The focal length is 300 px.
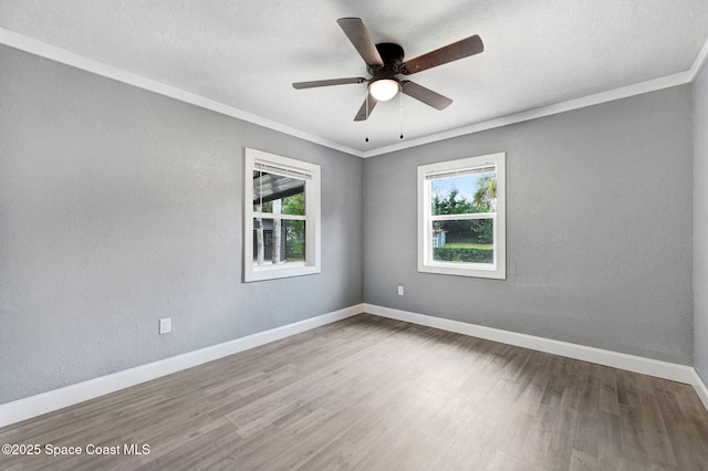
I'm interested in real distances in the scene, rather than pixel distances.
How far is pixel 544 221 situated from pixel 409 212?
163 cm

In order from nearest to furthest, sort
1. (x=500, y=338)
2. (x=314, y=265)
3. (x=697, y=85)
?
1. (x=697, y=85)
2. (x=500, y=338)
3. (x=314, y=265)

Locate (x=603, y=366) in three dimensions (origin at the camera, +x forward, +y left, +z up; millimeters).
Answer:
(2717, -2289, -1203)

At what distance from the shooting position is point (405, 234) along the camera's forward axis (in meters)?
4.23

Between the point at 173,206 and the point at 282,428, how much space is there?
2.06 metres

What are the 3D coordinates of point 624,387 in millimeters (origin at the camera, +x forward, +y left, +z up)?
(2355, -2151, -1210)

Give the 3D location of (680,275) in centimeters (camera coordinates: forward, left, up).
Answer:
(245, -271, -33)

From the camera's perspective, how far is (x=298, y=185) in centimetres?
392

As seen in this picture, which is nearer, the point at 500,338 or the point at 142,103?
the point at 142,103

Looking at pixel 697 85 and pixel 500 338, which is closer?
pixel 697 85

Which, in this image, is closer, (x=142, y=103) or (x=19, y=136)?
(x=19, y=136)

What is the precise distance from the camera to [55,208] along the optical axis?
211cm

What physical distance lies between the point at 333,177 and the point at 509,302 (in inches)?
107

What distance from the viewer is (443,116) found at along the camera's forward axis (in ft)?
10.9

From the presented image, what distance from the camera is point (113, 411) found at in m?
2.04

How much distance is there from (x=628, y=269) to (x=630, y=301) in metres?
0.29

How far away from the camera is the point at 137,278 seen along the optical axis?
2463mm

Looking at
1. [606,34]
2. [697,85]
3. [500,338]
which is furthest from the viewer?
[500,338]

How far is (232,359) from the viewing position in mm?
2910

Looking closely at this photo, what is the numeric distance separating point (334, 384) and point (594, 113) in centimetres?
344

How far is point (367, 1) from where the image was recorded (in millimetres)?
1697

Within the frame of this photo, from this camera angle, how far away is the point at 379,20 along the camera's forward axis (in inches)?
72.3

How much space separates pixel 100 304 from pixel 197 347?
882 mm
